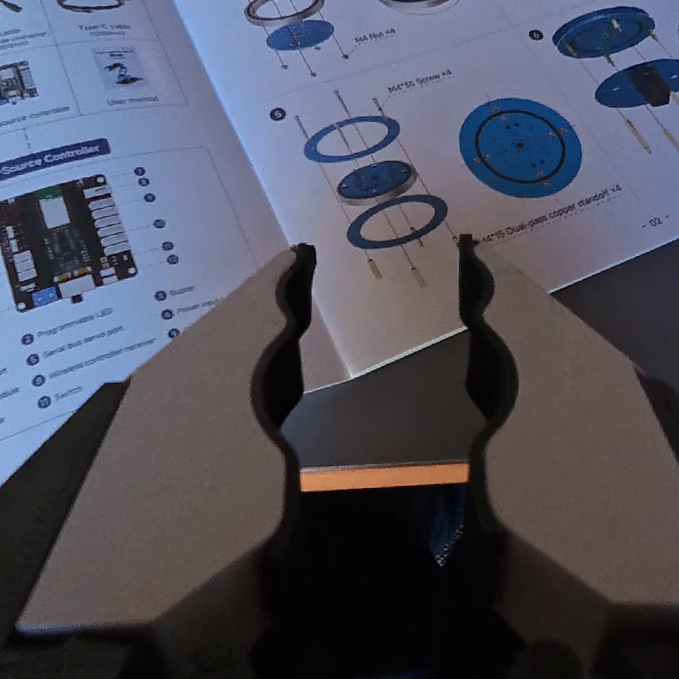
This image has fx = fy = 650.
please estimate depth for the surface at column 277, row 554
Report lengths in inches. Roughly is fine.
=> The distance between the lens and the surface at column 277, row 554 is 3 in.
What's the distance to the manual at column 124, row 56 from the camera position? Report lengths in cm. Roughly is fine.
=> The z-distance from the camera to the manual at column 124, row 56 is 21 cm.
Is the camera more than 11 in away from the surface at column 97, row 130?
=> Nope
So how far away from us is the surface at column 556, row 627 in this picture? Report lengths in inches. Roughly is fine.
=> The surface at column 556, row 627 lies at roughly 3 in from the camera.
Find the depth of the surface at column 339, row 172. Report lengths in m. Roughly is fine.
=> Relative to the camera, the surface at column 339, row 172 sits at a depth of 0.20 m.
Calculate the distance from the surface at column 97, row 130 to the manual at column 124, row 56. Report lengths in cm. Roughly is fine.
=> The distance of the surface at column 97, row 130 from the manual at column 124, row 56 is about 3 cm.
